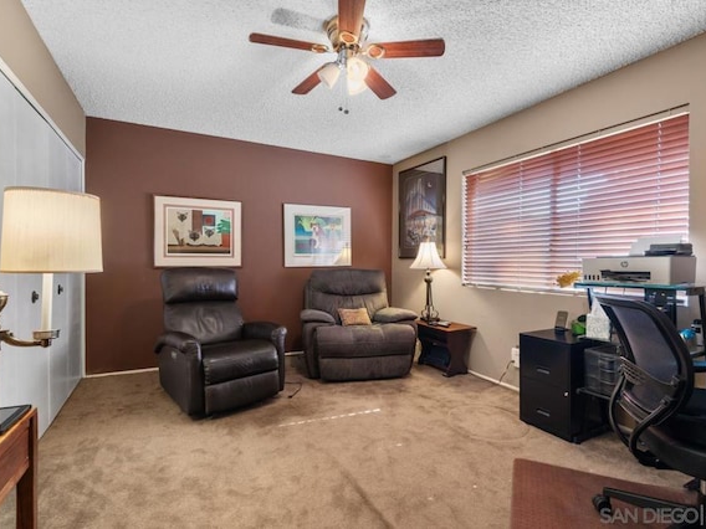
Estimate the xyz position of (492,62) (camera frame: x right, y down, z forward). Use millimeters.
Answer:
(926, -1337, 2362)

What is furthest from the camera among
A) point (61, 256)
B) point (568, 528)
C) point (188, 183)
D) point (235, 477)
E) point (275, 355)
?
point (188, 183)

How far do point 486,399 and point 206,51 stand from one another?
3240mm

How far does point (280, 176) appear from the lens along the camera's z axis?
13.7ft

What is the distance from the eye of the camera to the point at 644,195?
2340mm

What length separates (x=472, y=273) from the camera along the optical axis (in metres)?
3.64

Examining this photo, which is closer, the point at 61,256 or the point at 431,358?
the point at 61,256

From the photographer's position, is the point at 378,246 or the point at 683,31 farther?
the point at 378,246

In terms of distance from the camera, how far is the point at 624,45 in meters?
2.17

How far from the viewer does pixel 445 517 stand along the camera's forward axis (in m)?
1.57

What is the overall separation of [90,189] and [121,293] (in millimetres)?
1013

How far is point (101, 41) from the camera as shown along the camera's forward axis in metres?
2.16

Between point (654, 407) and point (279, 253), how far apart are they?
11.6ft

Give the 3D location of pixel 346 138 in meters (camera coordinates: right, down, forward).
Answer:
(-0.07, -1.38, 3.89)

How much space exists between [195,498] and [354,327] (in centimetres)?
195

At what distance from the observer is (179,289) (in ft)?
10.2

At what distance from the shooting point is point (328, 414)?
2.61 m

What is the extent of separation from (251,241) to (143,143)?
1416mm

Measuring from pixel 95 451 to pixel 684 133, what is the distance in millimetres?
3979

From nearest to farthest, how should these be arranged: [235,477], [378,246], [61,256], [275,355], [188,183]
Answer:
[61,256] → [235,477] → [275,355] → [188,183] → [378,246]

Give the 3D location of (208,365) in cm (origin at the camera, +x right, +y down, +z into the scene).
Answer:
(-100, 70, 245)

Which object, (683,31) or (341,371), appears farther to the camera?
(341,371)

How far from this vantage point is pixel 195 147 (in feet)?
12.3
